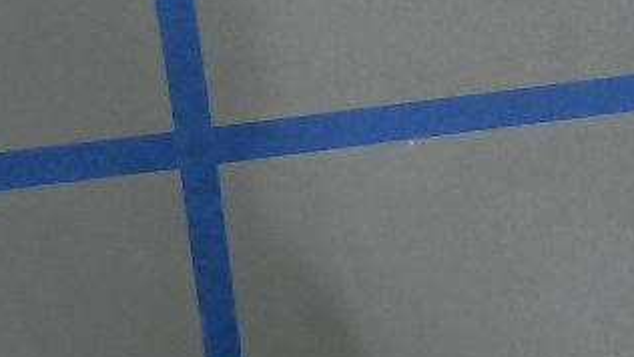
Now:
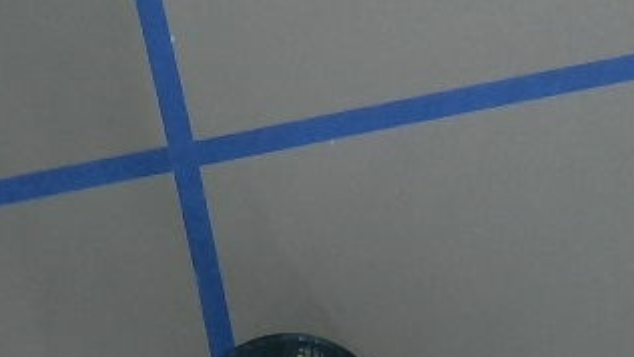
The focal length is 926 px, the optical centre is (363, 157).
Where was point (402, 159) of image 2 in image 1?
[497, 173]
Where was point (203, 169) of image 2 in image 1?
[221, 168]
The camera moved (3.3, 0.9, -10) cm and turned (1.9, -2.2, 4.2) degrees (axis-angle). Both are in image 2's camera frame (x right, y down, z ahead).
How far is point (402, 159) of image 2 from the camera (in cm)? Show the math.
Match in image 1: (497, 173)
Lens distortion: small
With the camera's turn undone = (497, 173) rotated by (-1.9, 2.2, -4.2) degrees = (536, 193)
Shift in x = 536 - 402 = 134 px
Pixels from centre = 536 - 363 = 173 px
Depth = (focal length · move right - pixels from centre · move ahead) / shift = (926 · 3.3 - 173 · (-10)) / 134 = (3055.8 - (-1730)) / 134 = 4785.8 / 134 = 35.7 cm
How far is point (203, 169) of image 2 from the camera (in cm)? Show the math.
Match in image 1: (221, 168)
Lens distortion: small
With the camera's turn undone = (221, 168) rotated by (-1.9, 2.2, -4.2) degrees = (259, 208)
Shift in x = 259 - 203 = 56 px
Pixels from centre = 259 - 363 = -104 px
Depth = (focal length · move right - pixels from centre · move ahead) / shift = (926 · 3.3 - (-104) · (-10)) / 56 = (3055.8 - 1040) / 56 = 2015.8 / 56 = 36.0 cm
